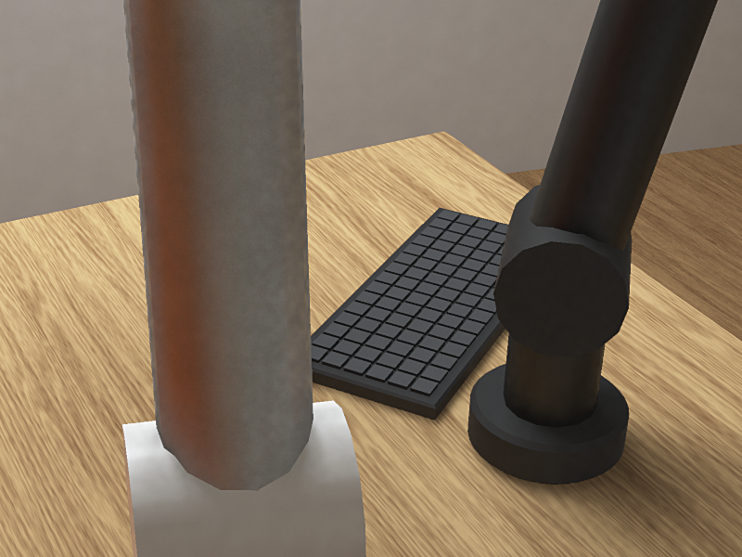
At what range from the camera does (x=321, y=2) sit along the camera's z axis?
282.9cm

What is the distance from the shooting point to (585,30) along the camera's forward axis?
306.8 centimetres

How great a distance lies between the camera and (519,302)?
887 millimetres

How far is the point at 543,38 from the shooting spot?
3043 mm

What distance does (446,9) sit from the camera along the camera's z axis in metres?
2.931

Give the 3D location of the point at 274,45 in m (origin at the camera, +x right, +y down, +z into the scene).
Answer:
(-0.038, -0.092, 0.529)

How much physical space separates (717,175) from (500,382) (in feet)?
7.731

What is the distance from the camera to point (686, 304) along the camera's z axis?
3.826 feet

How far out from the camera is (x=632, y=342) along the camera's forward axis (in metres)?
1.112

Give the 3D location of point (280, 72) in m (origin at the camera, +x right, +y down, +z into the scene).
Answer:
(-0.036, -0.082, 0.536)

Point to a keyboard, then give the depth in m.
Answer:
[417, 318], 1.106 m

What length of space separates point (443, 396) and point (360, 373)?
68 mm

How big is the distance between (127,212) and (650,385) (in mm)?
529

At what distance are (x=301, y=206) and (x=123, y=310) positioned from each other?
1.955 feet

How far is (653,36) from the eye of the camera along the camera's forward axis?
796 mm

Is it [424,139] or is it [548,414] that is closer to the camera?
[548,414]

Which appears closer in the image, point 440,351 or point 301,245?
point 301,245

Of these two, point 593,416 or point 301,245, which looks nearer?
point 301,245
